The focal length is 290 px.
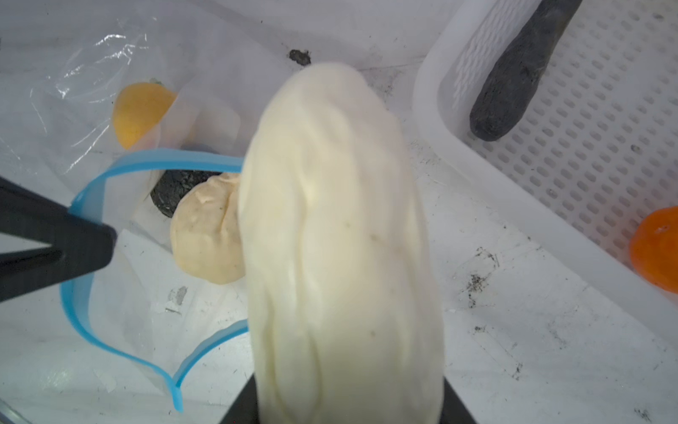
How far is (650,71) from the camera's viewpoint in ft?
0.76

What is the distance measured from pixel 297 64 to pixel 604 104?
272 millimetres

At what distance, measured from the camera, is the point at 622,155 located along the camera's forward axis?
0.756ft

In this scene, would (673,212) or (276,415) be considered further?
(673,212)

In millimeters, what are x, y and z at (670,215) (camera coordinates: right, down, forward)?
(229, 2, 193)

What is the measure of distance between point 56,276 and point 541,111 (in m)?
0.33

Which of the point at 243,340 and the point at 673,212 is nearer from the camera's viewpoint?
the point at 673,212

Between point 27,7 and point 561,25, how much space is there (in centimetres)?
54.6

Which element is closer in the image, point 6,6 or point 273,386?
point 273,386

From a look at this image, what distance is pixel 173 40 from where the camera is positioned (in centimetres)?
29.9

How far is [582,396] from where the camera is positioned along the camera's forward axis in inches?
9.09

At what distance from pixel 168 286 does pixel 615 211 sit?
40.6 cm

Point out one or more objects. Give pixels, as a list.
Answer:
- white radish (338,248)

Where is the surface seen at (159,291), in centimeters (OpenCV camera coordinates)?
(-17.8, 7.3, 28.7)

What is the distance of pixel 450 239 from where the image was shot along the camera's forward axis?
251 mm

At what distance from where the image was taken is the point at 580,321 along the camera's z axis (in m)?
0.23

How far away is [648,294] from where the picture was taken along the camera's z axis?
136 millimetres

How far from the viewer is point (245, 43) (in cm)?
28.7
